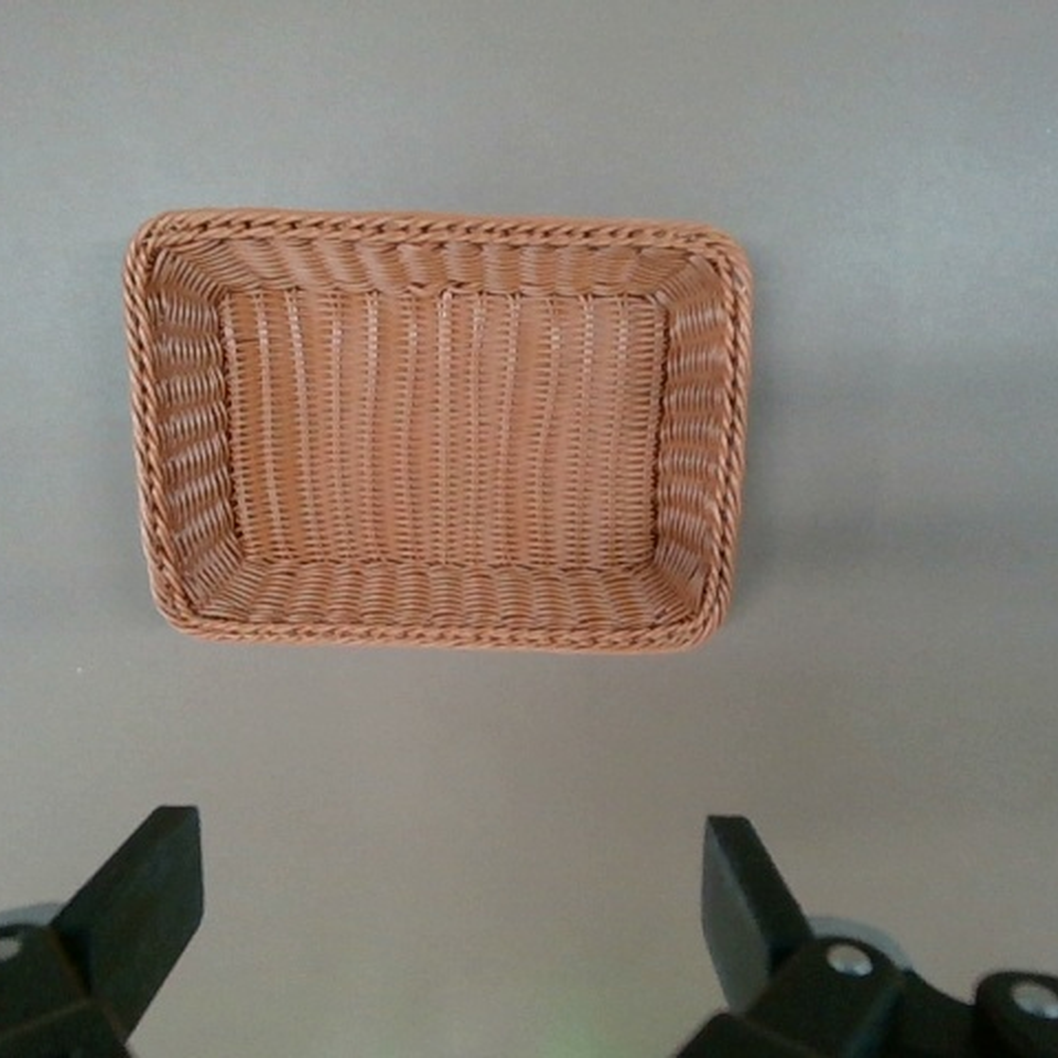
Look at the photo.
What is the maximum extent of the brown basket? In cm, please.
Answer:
It's 34.2 centimetres long.
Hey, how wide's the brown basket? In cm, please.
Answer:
Around 24.1 centimetres across.
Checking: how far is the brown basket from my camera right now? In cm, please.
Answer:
53.9 centimetres or so.
